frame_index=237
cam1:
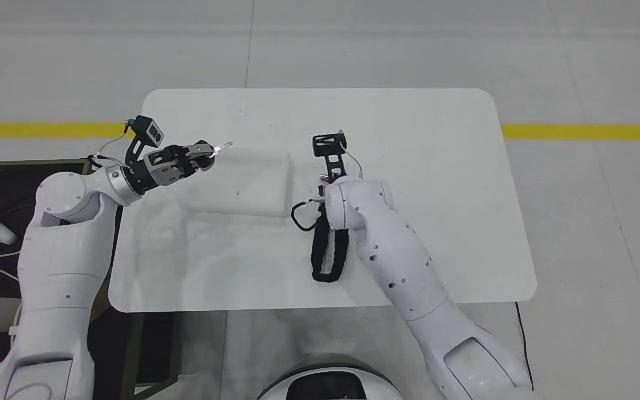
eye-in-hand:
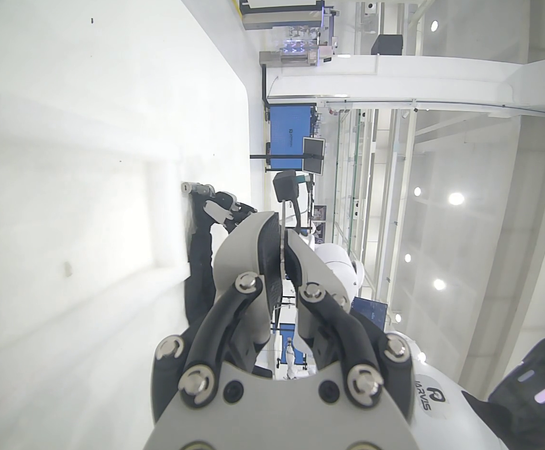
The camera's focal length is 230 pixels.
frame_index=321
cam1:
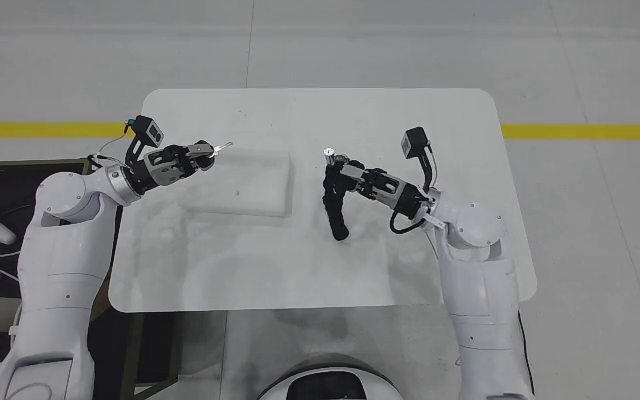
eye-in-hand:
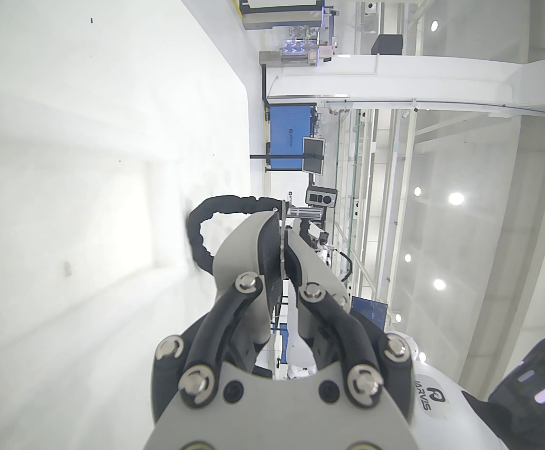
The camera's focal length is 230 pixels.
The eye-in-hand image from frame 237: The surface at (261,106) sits 4.16 m from the camera.
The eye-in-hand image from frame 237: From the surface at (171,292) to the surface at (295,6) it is 3.88 m.
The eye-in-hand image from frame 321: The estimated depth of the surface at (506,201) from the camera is 3.42 m.
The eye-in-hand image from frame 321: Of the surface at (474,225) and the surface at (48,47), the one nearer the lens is the surface at (48,47).
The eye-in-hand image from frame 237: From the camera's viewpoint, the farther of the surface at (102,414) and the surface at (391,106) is the surface at (391,106).
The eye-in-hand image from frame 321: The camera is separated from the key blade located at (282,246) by 0.12 m.
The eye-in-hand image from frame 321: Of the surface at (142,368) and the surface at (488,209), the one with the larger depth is the surface at (488,209).
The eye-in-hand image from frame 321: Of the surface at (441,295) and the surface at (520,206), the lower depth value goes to the surface at (520,206).
